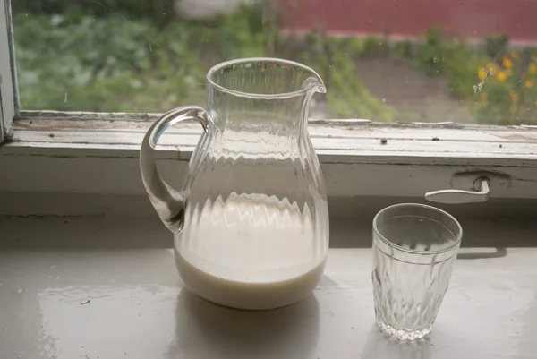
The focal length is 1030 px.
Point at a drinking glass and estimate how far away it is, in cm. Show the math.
Pixel: (412, 266)
Edges: (401, 339), (421, 205)
Size in pixels = sqrt((421 - 401)**2 + (339 - 205)**2) = 135 px
True size ~ 11.2 cm
Depth = focal length * true size / size in pixels = 1030 * 11.2 / 135 = 85.5 cm
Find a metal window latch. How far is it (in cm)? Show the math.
Pixel: (470, 187)
Edges: (426, 198), (510, 178)
Size in pixels = sqrt((510 - 426)**2 + (198 - 178)**2) = 86 px
True size ~ 8.4 cm
Depth = focal length * true size / size in pixels = 1030 * 8.4 / 86 = 100.6 cm
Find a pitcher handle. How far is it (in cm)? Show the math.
Pixel: (150, 174)
Edges: (162, 221), (174, 108)
Size in pixels = sqrt((174 - 162)**2 + (221 - 108)**2) = 114 px
True size ~ 9.1 cm
Depth = focal length * true size / size in pixels = 1030 * 9.1 / 114 = 82.2 cm
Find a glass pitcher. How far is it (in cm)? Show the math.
Pixel: (247, 187)
Edges: (243, 307), (251, 58)
Size in pixels = sqrt((251 - 243)**2 + (307 - 58)**2) = 249 px
True size ~ 20.2 cm
Depth = focal length * true size / size in pixels = 1030 * 20.2 / 249 = 83.6 cm
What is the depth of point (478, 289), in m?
0.925
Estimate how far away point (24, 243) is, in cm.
94.9
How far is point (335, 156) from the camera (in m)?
0.983
